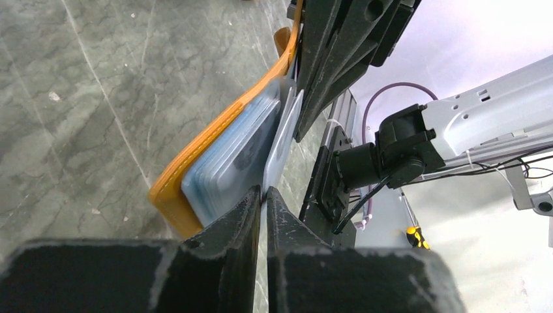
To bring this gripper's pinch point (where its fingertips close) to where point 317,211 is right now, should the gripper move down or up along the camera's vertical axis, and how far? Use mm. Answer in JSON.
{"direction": "down", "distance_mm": 51}

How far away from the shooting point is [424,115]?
1.170 feet

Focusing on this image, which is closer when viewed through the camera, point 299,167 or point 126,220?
point 126,220

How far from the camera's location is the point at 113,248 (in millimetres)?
34

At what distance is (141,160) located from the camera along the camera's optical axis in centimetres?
18.8

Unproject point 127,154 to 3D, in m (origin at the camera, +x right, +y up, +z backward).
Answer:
(-0.096, 0.003, -0.181)

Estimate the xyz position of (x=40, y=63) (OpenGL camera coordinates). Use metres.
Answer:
(-0.132, 0.053, -0.156)

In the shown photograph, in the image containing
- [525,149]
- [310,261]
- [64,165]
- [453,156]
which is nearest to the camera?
[310,261]

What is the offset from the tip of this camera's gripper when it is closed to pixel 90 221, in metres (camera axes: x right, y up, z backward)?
(-0.096, -0.017, -0.004)

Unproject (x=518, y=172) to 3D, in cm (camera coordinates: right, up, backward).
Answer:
(56.2, -3.3, -64.6)

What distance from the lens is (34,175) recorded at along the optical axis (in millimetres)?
139

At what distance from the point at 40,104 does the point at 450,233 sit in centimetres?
127.0

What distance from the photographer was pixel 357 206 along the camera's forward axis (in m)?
0.39

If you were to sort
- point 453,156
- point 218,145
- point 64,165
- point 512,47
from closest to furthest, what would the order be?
point 218,145 < point 64,165 < point 453,156 < point 512,47

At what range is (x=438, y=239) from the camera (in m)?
1.11

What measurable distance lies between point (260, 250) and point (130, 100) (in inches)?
6.47

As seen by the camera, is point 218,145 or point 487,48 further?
point 487,48

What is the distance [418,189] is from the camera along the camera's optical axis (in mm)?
996

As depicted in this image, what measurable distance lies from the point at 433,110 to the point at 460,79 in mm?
306

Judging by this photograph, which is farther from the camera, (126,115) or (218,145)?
(126,115)

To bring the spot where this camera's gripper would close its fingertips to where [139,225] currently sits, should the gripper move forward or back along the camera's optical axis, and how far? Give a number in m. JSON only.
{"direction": "forward", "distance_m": 0.025}

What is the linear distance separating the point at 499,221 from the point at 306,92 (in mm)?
1167

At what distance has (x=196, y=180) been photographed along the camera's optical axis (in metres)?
0.11

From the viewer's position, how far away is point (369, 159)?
1.305ft

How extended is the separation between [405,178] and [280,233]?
336mm

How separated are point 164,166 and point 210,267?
0.17 m

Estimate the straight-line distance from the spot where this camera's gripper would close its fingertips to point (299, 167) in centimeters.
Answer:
21.6
